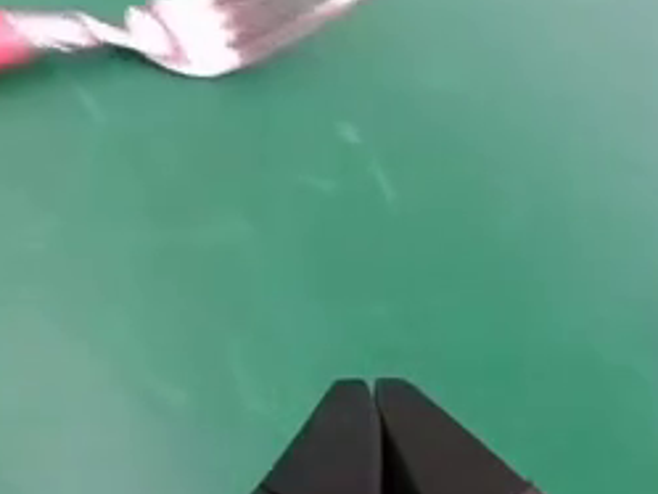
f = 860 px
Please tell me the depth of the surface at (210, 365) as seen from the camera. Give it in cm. 19.4 cm
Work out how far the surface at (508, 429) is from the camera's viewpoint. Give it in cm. 22.1 cm
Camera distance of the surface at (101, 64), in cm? 22.0 cm
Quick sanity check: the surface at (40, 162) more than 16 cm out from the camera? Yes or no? Yes
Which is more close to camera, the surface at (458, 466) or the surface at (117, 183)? The surface at (458, 466)
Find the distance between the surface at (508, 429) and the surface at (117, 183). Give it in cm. 11.6 cm
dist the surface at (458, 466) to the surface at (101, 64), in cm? 17.1 cm
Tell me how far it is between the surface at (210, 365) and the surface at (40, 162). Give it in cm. 6.2 cm
